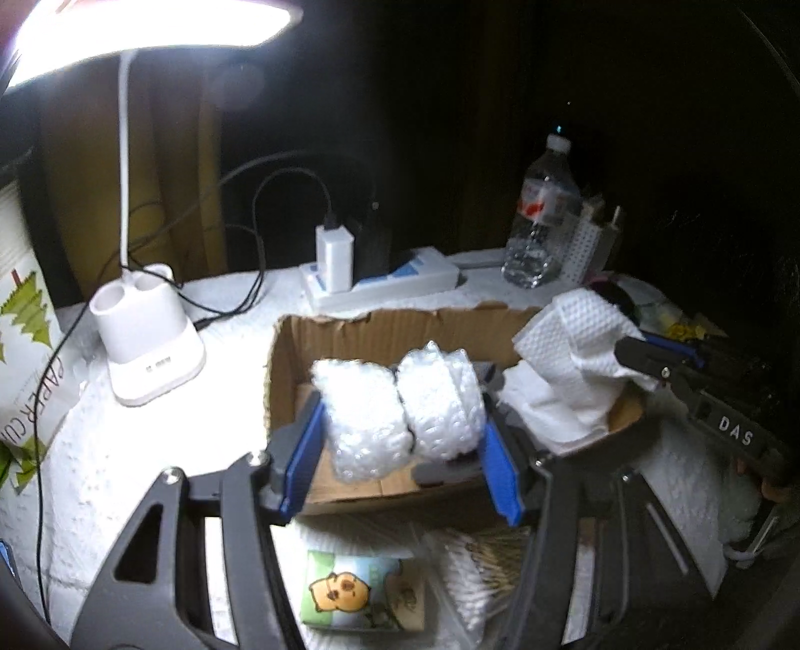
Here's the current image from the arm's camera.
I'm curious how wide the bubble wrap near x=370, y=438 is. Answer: Probably around 1.1 inches.
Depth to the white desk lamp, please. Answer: Looks like 8.6 inches.
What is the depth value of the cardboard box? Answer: Roughly 9.0 inches from the viewpoint.
